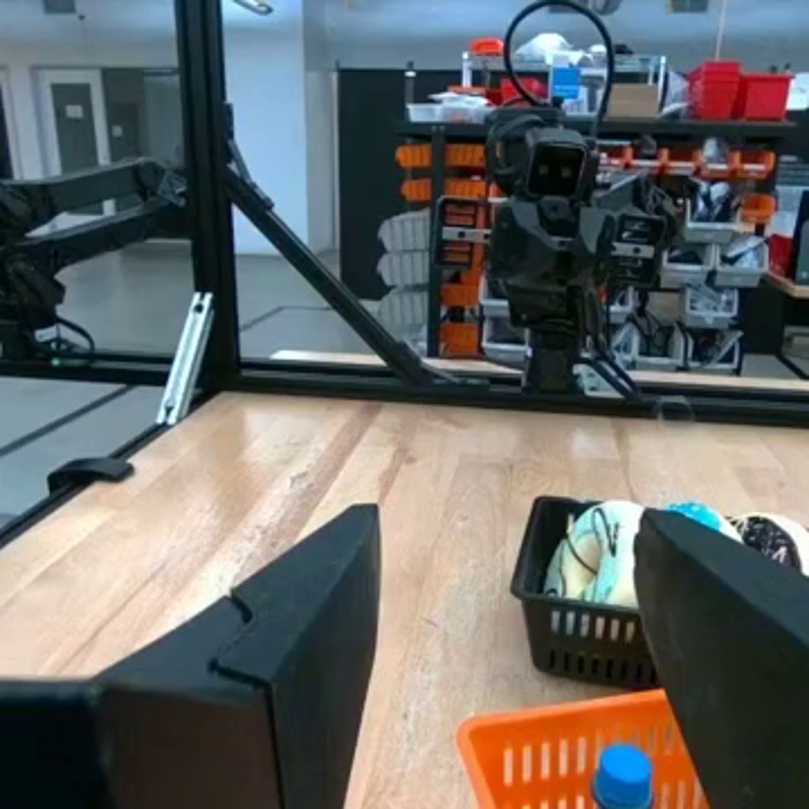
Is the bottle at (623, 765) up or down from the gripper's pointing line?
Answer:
Shift down.
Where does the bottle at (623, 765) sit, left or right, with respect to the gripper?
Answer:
Right, judging by the image.
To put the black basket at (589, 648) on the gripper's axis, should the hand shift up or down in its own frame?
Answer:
Move down.
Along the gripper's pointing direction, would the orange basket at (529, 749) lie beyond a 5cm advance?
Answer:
Yes.
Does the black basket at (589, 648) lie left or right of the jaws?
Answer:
Right!
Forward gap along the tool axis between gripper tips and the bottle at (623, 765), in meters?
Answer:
Close to 0.071m.
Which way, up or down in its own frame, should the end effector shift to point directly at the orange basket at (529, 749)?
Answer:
It's down.
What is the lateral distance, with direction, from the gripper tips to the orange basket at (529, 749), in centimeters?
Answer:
Close to 2.1cm right.
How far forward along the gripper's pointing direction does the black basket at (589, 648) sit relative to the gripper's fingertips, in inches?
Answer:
Estimated 7.0in.
